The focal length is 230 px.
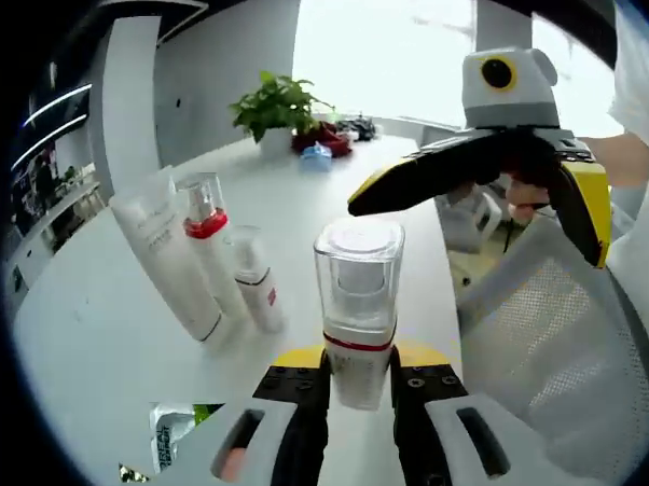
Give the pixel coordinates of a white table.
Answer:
[82,338]

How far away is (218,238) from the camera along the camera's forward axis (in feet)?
0.608

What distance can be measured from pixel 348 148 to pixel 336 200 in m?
0.452

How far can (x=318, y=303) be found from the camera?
0.887 ft

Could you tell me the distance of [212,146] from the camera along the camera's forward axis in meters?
2.359

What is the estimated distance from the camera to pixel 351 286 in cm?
7.4

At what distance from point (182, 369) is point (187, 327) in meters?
0.067

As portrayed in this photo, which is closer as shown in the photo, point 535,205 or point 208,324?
point 535,205

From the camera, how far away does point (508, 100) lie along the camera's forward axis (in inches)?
3.58

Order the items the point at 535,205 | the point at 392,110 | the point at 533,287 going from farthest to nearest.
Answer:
the point at 392,110 → the point at 533,287 → the point at 535,205

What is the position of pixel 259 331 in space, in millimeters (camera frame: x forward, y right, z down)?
(234, -75, 97)

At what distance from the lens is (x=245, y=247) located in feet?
0.568

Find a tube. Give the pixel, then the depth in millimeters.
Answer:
(166, 252), 140 millimeters

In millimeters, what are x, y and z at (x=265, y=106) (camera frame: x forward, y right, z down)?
(734, -238, -515)

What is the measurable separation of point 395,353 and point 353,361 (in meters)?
0.022

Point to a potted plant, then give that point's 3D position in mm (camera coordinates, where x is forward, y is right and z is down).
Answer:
[274, 111], at (701, -191, -464)

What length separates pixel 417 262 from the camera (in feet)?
1.080

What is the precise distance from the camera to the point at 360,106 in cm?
186.1

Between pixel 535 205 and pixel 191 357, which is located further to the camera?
pixel 191 357

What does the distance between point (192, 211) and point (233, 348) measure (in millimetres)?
146
